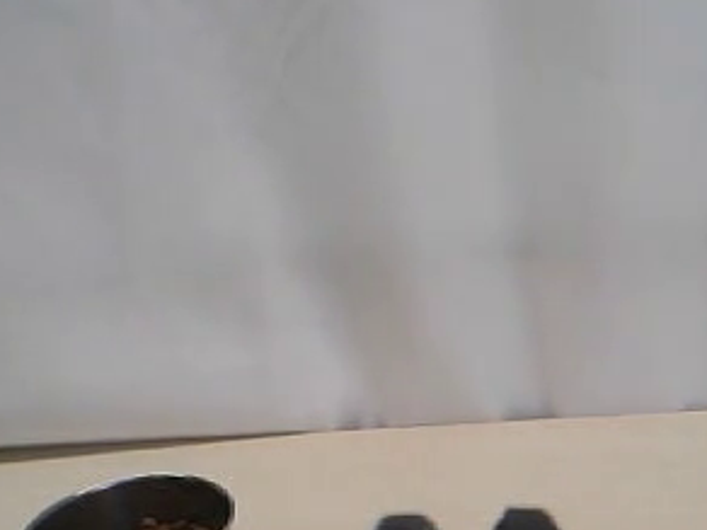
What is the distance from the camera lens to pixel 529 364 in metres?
0.74

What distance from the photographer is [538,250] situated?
0.71 m

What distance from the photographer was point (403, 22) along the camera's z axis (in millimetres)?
670

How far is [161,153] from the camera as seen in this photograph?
0.70 m

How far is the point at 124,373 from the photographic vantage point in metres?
0.75

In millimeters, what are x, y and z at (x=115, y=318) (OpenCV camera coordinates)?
(-145, 33, 737)

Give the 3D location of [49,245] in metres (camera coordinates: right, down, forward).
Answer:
(-0.180, -0.011, 0.725)

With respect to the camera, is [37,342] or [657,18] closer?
[657,18]

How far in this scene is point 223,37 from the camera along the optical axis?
679 millimetres

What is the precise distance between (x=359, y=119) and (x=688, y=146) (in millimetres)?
191

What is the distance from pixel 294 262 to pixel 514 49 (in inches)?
7.09

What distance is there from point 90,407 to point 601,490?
32.3cm

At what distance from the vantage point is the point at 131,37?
68.2cm

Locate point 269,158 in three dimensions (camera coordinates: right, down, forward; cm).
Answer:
(-4.8, -6.2, 70.0)

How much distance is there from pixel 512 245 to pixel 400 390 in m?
0.12

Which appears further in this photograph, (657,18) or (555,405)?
(555,405)

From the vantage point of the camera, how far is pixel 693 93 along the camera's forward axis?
675 mm

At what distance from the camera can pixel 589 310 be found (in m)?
0.72

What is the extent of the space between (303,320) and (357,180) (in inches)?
3.74

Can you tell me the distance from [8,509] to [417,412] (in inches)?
9.79
